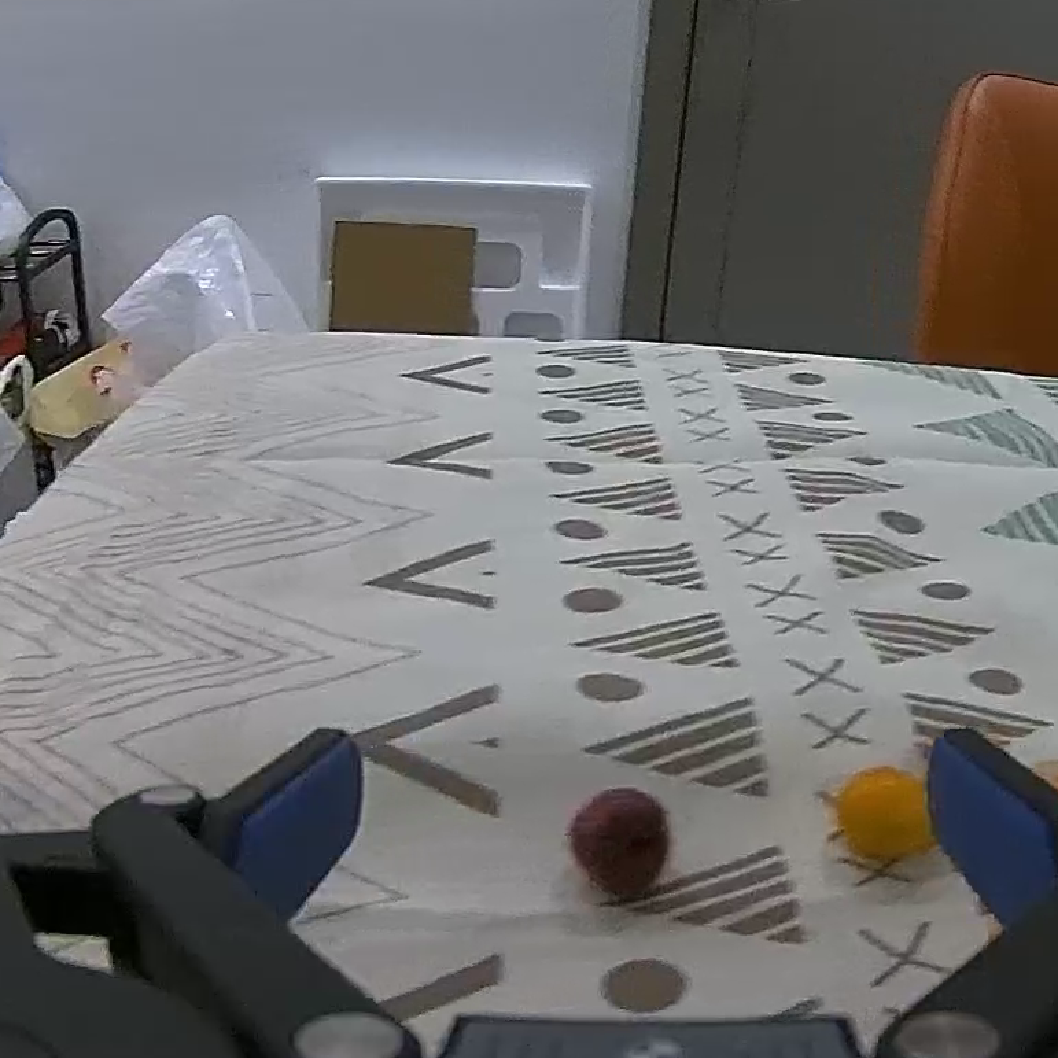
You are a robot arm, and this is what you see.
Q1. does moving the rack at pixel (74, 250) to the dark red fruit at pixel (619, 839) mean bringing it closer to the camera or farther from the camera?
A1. closer

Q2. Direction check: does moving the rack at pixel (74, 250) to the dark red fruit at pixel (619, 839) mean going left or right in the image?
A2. right

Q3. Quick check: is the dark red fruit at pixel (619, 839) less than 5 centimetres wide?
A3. yes

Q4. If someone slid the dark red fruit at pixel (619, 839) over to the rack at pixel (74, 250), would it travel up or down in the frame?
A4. up

